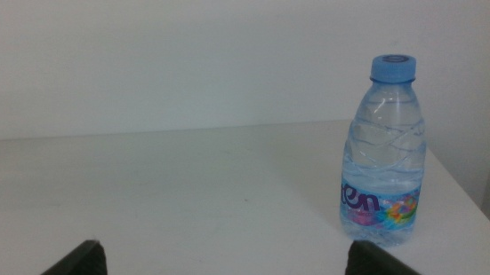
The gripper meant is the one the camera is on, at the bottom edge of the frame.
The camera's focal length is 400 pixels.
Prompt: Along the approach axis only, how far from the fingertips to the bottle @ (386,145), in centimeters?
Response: 20.2

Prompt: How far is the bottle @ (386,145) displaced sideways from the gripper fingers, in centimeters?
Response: right: 13.5

